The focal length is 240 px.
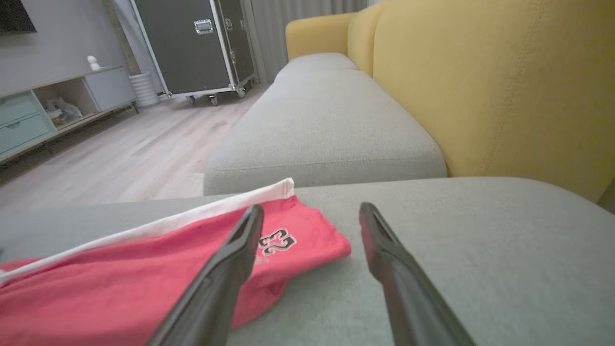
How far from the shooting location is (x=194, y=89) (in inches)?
92.09

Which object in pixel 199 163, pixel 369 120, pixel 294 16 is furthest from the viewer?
pixel 294 16

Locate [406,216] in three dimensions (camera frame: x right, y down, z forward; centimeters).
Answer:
(11.6, 2.8, 27.8)

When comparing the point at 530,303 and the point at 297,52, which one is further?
the point at 297,52

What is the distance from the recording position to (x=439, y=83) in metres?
0.561

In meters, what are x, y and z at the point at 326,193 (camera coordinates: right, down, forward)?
(0.027, 0.001, 0.341)

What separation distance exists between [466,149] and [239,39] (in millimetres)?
2772

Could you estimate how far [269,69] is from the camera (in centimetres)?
321.4

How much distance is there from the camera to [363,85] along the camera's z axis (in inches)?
37.63

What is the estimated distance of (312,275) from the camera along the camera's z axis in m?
0.214

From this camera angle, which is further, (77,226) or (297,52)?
(297,52)

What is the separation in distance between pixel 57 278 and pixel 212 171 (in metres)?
0.385

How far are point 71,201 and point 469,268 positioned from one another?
1623 mm

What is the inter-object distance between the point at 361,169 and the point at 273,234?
1.043 ft

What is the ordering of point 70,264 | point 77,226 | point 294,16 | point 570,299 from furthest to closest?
1. point 294,16
2. point 77,226
3. point 70,264
4. point 570,299

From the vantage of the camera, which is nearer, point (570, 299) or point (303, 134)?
point (570, 299)

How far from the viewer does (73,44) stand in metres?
2.158

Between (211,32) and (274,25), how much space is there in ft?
3.909

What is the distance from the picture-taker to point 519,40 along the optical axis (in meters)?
0.346

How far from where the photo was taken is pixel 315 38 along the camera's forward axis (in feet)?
7.437

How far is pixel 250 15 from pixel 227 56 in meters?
1.147

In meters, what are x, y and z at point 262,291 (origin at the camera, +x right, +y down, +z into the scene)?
(-0.035, 0.076, 0.182)

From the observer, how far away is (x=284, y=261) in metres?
0.188
